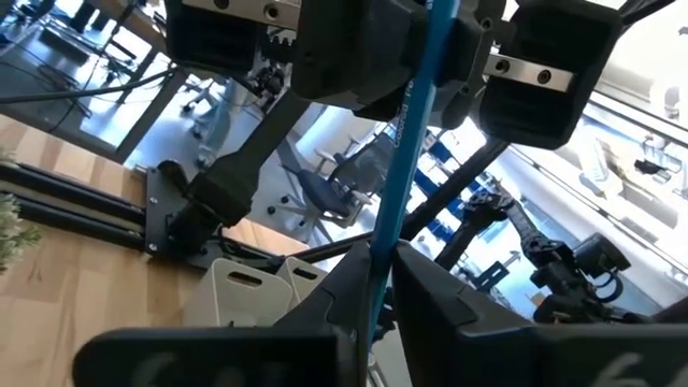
Input: Checking: how far is pixel (x=530, y=175) from my camera right now (centimeters)?
Output: 424 cm
Input: Pixel (x=229, y=157) vs pixel (x=16, y=290), which is nearer the lens?
Output: pixel (x=16, y=290)
Input: How far does pixel (x=16, y=290) sit from pixel (x=530, y=175) (centimeters)?
Output: 468 cm
Input: how far between pixel (x=499, y=258) and pixel (x=644, y=147)
Report lengths in centimeters.
Output: 184 cm
